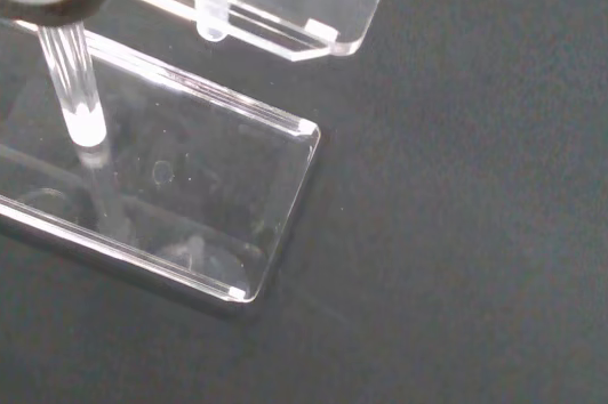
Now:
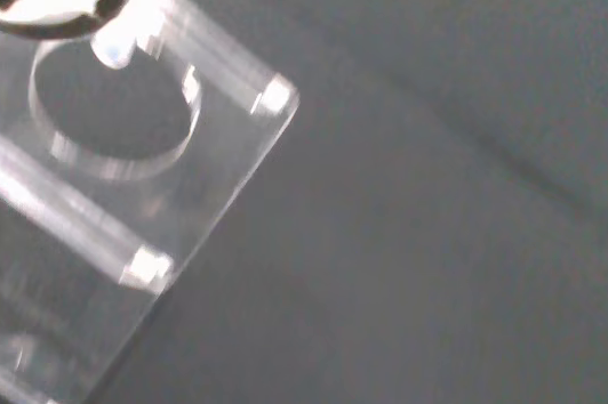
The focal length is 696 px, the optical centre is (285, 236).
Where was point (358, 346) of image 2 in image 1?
[557, 269]
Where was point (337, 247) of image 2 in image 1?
[514, 151]
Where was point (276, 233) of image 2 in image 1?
[434, 146]
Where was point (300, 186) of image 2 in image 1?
[457, 84]
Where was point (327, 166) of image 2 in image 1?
[488, 53]
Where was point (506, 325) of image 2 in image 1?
out of view
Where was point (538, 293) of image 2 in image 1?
out of view
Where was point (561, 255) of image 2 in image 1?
out of view
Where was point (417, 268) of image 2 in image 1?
out of view
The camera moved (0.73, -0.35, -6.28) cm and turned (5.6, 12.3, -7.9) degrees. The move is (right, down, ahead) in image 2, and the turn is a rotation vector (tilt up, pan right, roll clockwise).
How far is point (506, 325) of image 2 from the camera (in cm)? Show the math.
Same point in image 1: out of view, so can't triangulate
Depth by eye ≈ 47.2 cm
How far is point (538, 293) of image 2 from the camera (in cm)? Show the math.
Same point in image 1: out of view, so can't triangulate
Depth by eye ≈ 49.3 cm
